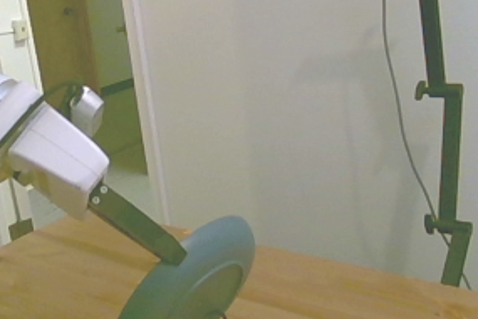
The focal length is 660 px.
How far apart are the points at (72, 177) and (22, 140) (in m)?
0.052
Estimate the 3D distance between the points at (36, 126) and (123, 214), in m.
0.123
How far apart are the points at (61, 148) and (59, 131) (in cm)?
1.4
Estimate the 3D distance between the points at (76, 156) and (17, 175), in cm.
10.2
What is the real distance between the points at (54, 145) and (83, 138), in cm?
2.3
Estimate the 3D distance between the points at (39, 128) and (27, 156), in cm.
2.5
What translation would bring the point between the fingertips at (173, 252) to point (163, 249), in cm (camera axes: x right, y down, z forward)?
-0.9, -0.5, -1.0
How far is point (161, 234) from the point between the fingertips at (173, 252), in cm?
2.3
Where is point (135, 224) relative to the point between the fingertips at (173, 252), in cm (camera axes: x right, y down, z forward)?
-3.5, -2.9, -1.5
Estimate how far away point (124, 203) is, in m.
0.605
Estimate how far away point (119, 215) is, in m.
0.602
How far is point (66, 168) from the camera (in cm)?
52.2
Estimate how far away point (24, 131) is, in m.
0.534
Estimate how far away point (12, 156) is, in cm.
54.4
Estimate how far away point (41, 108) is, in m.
0.544
